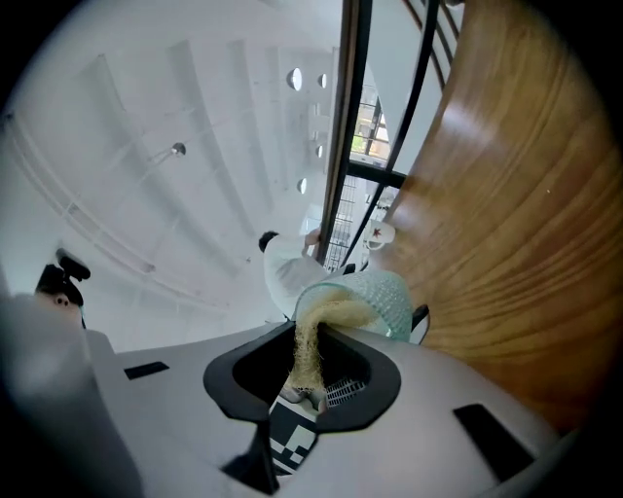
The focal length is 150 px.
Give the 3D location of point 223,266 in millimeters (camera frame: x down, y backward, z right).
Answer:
(396, -3269, -2066)

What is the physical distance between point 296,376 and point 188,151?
3.23 metres

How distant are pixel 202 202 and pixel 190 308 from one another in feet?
7.08

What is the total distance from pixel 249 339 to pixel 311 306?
4.7cm

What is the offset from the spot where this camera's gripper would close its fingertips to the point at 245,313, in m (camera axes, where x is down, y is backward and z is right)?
(1.548, -3.243, -1.565)

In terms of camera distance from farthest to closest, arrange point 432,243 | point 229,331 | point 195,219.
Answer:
1. point 229,331
2. point 195,219
3. point 432,243

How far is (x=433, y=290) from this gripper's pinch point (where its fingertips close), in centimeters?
27.4

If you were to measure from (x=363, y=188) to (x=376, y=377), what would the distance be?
5.76 metres

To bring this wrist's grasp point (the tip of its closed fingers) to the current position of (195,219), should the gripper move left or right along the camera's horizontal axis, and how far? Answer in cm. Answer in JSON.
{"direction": "left", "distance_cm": 214.5}

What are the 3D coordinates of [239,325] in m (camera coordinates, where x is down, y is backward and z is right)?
(1.894, -3.254, -1.719)

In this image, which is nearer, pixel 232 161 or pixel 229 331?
pixel 232 161

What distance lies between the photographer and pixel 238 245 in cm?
367.8

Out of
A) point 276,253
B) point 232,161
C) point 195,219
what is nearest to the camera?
point 276,253

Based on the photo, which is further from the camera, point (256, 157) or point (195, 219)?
point (256, 157)

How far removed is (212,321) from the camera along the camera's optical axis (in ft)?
9.86

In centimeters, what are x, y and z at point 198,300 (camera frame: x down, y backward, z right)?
(107.0, -260.7, -234.6)

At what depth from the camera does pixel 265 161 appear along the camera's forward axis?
365.8 centimetres

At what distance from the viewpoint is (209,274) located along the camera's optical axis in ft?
9.52

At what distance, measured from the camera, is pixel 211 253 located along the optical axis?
9.500ft

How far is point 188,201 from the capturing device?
2146 mm

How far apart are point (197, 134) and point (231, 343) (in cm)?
335.2

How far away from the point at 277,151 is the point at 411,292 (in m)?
4.88

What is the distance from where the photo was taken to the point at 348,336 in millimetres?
80

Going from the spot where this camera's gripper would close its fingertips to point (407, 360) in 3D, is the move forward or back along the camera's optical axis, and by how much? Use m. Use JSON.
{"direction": "back", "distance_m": 0.055}

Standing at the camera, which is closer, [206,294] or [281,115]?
[206,294]

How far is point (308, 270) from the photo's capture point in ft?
3.15

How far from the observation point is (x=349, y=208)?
15.119 feet
